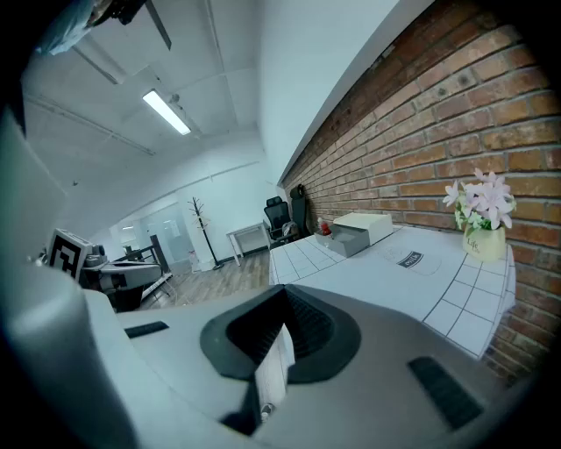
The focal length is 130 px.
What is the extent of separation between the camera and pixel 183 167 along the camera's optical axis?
2756 millimetres

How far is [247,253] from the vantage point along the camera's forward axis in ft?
10.43

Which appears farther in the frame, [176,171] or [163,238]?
[163,238]

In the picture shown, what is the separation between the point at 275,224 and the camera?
2822 millimetres

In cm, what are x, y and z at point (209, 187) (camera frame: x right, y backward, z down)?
(-177.0, -290.9, -83.2)

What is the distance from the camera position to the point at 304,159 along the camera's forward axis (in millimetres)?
1358

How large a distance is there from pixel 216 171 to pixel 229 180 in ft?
1.33

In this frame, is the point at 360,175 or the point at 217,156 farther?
the point at 217,156

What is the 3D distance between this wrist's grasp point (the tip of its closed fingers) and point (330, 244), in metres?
0.45

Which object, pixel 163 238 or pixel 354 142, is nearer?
pixel 354 142

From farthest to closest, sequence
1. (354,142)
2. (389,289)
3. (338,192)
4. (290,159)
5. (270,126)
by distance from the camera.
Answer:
(270,126)
(290,159)
(338,192)
(354,142)
(389,289)

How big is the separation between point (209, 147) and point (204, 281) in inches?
122.36

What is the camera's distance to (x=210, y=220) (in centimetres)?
300.3

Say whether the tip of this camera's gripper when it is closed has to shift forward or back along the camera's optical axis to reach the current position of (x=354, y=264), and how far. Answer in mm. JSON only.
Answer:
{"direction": "forward", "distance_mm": 270}

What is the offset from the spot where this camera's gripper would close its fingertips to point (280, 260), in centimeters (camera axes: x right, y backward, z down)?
(-0.4, -46.9, 12.1)

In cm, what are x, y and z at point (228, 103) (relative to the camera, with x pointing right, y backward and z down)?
(-107.0, -195.7, -230.9)

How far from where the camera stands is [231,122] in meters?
2.60

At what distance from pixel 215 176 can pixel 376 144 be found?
3254 millimetres

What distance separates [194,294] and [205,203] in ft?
6.69

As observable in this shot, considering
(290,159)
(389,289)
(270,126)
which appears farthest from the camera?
(270,126)

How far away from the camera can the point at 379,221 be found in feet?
1.46

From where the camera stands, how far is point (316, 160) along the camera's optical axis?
3.637ft

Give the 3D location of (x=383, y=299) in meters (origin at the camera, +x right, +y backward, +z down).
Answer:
(0.208, -0.213, 0.162)

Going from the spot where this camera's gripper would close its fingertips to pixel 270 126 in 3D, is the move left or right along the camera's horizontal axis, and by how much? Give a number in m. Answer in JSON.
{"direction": "left", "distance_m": 0.184}

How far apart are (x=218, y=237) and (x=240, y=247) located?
1.987 ft

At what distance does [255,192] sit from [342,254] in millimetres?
2858

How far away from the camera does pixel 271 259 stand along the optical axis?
63.7 cm
